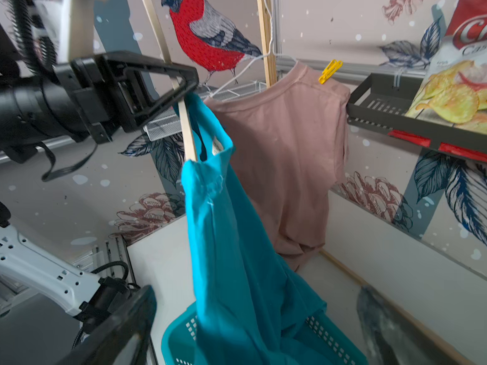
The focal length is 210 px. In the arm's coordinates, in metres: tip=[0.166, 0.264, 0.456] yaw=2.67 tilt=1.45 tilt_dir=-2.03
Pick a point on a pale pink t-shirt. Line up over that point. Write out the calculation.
Pale pink t-shirt: pixel (285, 126)
Going straight down, the gripper lands: below the image
Error right in the image ≈ 0.060 m
Error up in the image ≈ 0.406 m
Image right, in the arm's axes = (cos(yaw), sin(yaw)) = (cos(2.67), sin(2.67)) = (-0.891, 0.454)
Image up, in the arm's axes = (-sin(yaw), cos(yaw)) = (-0.454, -0.891)
Move = error right · image right + error up · image up = 0.060 · (-0.891, 0.454) + 0.406 · (-0.454, -0.891) = (-0.238, -0.335) m
New position = tip + move = (0.166, 0.264) + (-0.238, -0.335) = (-0.072, -0.071) m
Length of the move = √((-0.238)² + (-0.335)²) = 0.411 m
Lined up already (within 0.02 m)? 0.411 ≥ 0.02, so no
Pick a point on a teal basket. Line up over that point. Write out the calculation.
Teal basket: pixel (319, 334)
Going straight down, the gripper lands: below the image
Error right in the image ≈ 0.100 m
Error up in the image ≈ 0.129 m
Image right, in the arm's axes = (cos(yaw), sin(yaw)) = (cos(2.67), sin(2.67)) = (-0.891, 0.454)
Image up, in the arm's axes = (-sin(yaw), cos(yaw)) = (-0.454, -0.891)
Move = error right · image right + error up · image up = 0.100 · (-0.891, 0.454) + 0.129 · (-0.454, -0.891) = (-0.148, -0.070) m
New position = tip + move = (0.166, 0.264) + (-0.148, -0.070) = (0.018, 0.194) m
Length of the move = √((-0.148)² + (-0.070)²) = 0.164 m
Lined up already (within 0.02 m)? 0.164 ≥ 0.02, so no
